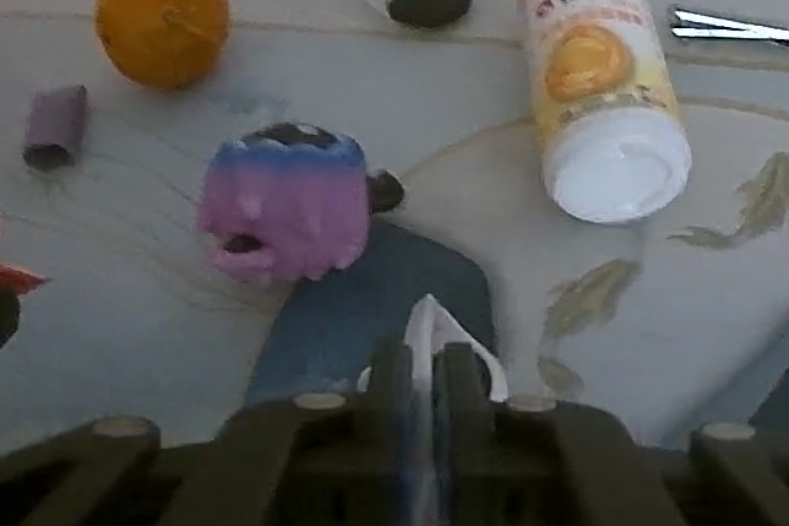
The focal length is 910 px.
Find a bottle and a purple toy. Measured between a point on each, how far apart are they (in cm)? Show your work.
Bottle: at (604, 99), depth ≈ 25.8 cm
Purple toy: at (292, 199), depth ≈ 25.7 cm
Difference across the image ≈ 9.3 cm
Depth difference = 25.8 - 25.7 = 0.1 cm
Straight-line distance = √(difference across the image² + depth difference²) = √(9.3² + 0.1²) = 9.3 cm
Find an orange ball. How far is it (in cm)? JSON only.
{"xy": [162, 5], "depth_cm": 32.5}
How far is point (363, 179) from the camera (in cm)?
27.1
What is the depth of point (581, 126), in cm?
25.8
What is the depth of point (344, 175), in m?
0.266
